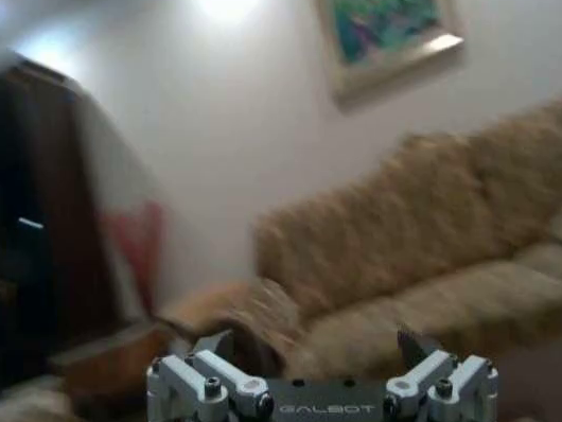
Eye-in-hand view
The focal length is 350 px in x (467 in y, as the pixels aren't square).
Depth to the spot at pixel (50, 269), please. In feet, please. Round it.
7 feet
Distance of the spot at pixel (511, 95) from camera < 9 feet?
yep
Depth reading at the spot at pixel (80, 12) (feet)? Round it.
9 feet
